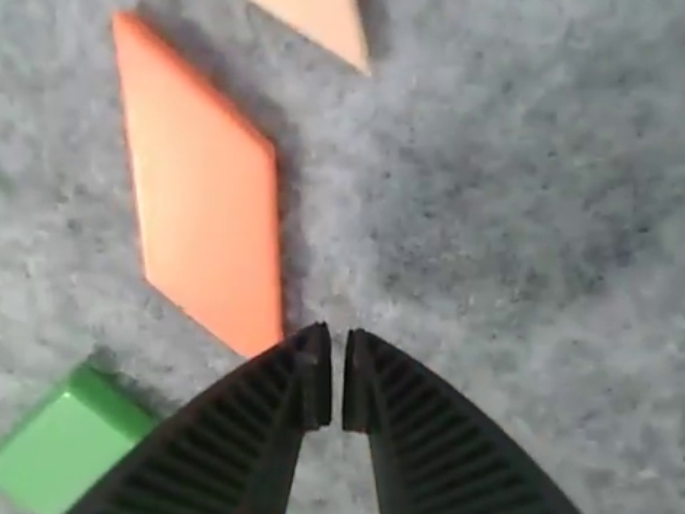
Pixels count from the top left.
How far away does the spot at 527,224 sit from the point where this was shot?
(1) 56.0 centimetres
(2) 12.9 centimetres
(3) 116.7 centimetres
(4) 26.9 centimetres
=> (2)
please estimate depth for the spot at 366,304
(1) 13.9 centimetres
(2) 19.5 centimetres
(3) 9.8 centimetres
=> (1)
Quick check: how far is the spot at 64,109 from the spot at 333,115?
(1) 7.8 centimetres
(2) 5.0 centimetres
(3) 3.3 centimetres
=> (2)
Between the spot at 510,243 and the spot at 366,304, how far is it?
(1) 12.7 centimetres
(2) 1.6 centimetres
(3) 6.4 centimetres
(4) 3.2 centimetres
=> (4)
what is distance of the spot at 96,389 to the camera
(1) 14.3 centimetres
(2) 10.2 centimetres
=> (1)
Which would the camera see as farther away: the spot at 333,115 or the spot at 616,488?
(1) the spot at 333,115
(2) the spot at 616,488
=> (2)
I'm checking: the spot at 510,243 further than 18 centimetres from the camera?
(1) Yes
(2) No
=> (2)
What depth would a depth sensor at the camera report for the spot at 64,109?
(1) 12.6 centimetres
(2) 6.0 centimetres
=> (1)
